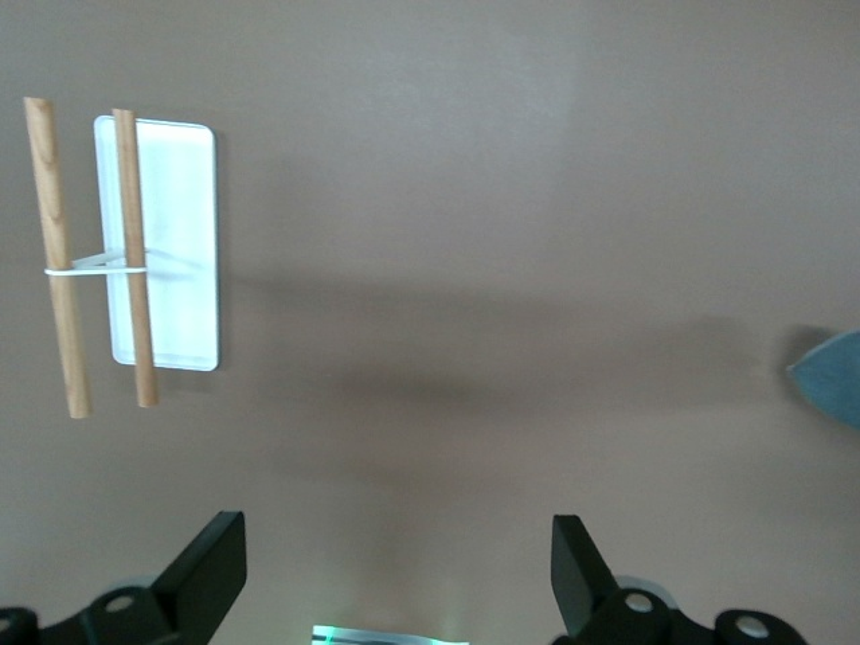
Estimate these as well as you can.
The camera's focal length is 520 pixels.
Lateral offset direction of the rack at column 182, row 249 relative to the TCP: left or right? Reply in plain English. From the hand's current position, the rack at column 182, row 249 is to the left.
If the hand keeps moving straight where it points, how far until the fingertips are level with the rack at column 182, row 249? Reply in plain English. For the fingertips to be even with the rack at column 182, row 249, the arm must advance 34.4 cm.
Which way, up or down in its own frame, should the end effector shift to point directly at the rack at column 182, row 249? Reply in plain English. For pointing at the rack at column 182, row 249, the required vertical shift in gripper coordinates is up.
